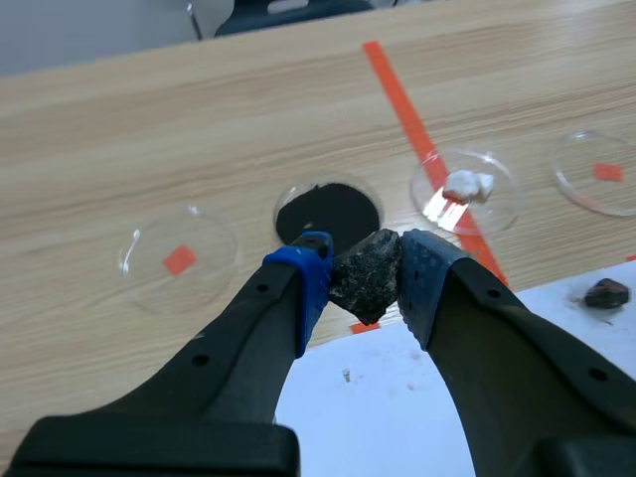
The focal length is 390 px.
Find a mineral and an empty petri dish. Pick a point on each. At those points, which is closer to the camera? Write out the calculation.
Mineral: at (367, 265), depth ≈ 14.0 cm
Empty petri dish: at (179, 257), depth ≈ 30.6 cm
Depths: 14.0 < 30.6
Answer: mineral
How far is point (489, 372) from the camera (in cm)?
9.5
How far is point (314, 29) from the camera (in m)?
0.450
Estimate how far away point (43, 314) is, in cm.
28.6
